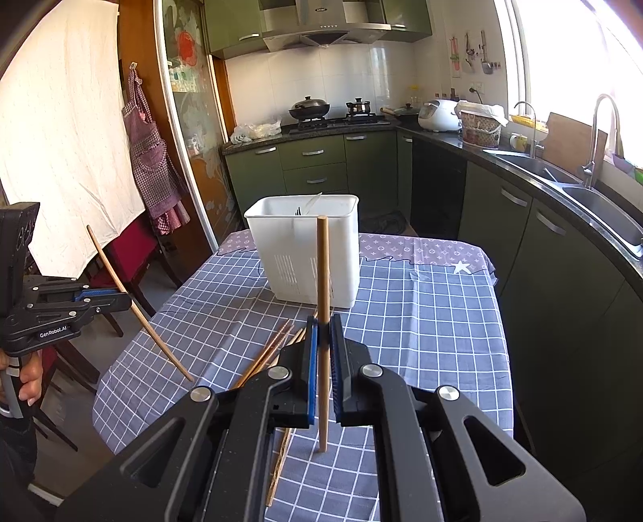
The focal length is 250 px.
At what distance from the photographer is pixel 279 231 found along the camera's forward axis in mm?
307

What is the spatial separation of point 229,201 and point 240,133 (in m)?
0.570

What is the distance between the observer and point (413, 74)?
1.663 m

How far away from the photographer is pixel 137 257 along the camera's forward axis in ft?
3.797

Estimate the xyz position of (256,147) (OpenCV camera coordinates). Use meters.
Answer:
(-0.447, -0.839, 1.589)

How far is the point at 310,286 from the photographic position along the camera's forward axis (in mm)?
358

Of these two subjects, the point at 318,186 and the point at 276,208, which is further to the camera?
the point at 318,186

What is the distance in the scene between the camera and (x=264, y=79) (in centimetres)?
166.9

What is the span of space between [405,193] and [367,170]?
327 mm

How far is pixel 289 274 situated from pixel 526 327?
0.832 metres

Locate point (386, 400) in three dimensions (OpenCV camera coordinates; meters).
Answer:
(0.020, 0.040, 0.063)

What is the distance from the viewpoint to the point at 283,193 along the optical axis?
5.975ft

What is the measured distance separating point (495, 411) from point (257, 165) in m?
1.842

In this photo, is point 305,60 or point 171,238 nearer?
point 171,238

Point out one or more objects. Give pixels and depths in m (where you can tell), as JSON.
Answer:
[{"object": "table", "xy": [422, 321], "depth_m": 0.326}, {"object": "sink", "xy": [583, 189]}, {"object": "white plastic utensil holder", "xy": [306, 249], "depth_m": 0.314}]

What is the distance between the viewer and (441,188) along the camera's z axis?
3.805 feet

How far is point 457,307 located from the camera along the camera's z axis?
333mm

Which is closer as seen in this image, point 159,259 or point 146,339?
point 146,339
